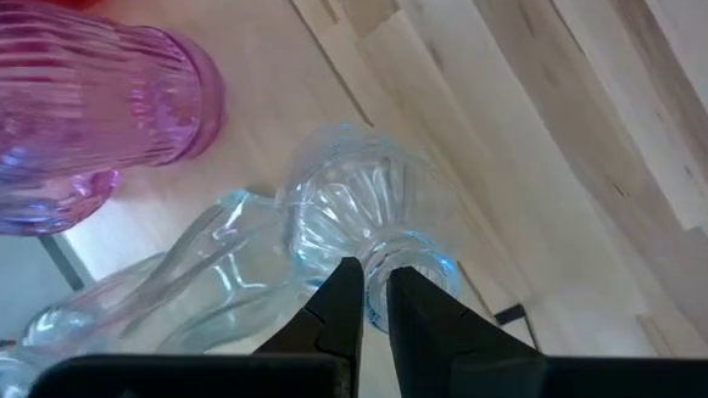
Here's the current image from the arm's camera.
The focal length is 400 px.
Give me the difference in range between the spot at (626, 139) and the spot at (162, 129), the first being farther. Roughly is fine. Reply in plain English. 114 millimeters farther.
More than 600 millimeters between the camera and the spot at (467, 94)? No
Am I right that the spot at (563, 336) is closer to the camera than the spot at (39, 10), or not? No
Compute the norm of the vector from the spot at (467, 94) to the spot at (634, 161). Roughly is fine. Reply in plain English. 127 millimeters
